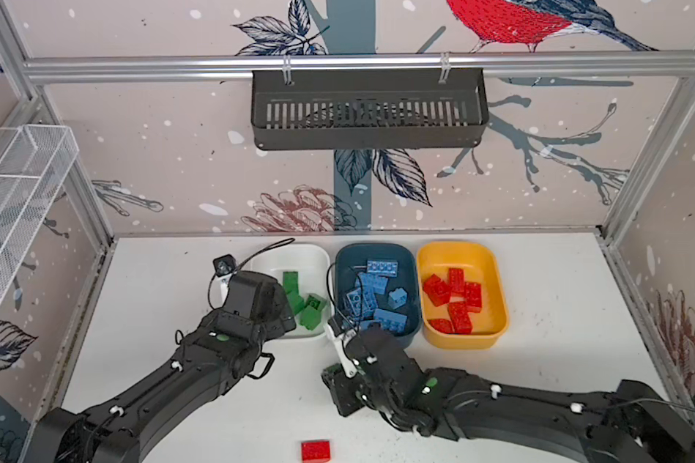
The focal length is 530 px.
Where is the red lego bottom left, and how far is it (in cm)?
(314, 452), 89.3 cm
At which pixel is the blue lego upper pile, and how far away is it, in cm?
(390, 269), 115.0 cm
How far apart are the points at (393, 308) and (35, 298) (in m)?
0.697
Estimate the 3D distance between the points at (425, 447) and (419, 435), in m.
0.293
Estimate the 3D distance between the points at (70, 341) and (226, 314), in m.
0.584
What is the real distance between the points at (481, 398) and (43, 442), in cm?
43.9
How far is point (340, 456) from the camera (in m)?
0.895
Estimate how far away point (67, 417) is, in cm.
47.6
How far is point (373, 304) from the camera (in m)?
1.075
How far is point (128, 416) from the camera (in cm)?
49.8
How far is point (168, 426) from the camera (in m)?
0.541
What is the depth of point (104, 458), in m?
0.445
